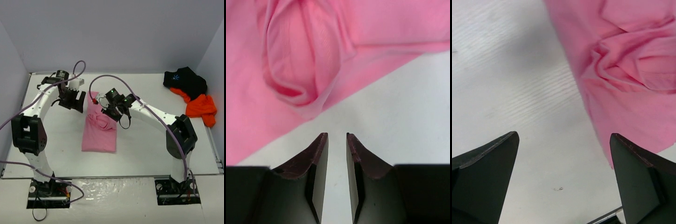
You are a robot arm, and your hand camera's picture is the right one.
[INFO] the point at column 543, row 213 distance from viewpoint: 360 mm
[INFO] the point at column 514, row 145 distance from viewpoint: 146 mm
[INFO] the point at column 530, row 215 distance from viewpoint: 356 mm
